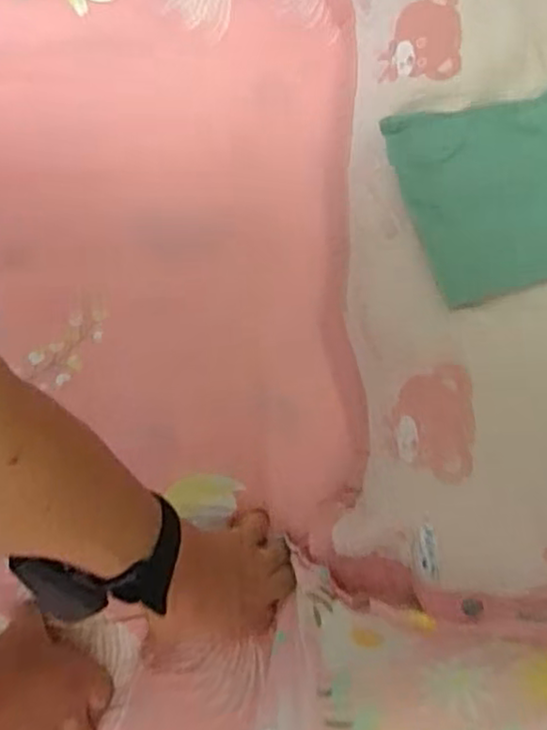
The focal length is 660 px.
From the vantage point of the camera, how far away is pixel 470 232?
0.468 m

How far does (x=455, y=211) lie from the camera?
468 millimetres

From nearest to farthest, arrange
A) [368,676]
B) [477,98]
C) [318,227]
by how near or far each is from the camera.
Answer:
[368,676] < [477,98] < [318,227]

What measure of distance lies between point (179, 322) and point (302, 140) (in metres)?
0.186

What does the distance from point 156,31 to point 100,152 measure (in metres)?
0.121

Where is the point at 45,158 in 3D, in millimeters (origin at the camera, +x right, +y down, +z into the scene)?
(-193, -180, 581)

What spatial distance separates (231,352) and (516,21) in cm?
34.9

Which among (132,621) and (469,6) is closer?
(469,6)

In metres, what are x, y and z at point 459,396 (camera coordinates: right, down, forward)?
(0.127, 0.020, 0.446)

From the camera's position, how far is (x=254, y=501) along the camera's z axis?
0.579 meters

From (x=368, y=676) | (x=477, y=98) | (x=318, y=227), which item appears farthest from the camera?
(x=318, y=227)

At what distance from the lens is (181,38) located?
57.2 cm

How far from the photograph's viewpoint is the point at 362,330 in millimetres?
506

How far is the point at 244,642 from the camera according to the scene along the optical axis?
0.549 meters

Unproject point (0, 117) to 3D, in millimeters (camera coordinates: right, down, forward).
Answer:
(-235, -218, 588)

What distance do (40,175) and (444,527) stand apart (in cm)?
43.3

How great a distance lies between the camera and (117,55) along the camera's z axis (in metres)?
0.576

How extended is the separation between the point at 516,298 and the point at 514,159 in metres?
0.102

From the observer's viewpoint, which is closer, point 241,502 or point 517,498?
point 517,498

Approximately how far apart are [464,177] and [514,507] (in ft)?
0.764

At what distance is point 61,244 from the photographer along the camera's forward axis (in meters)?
0.581

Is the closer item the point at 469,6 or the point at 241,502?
the point at 469,6

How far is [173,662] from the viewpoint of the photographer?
0.556m
